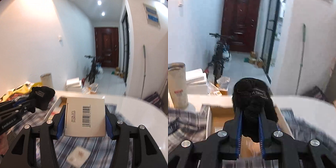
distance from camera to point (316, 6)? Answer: 118 centimeters
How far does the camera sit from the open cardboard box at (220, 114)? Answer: 39 centimeters
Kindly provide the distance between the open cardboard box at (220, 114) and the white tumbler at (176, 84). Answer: 18 centimeters
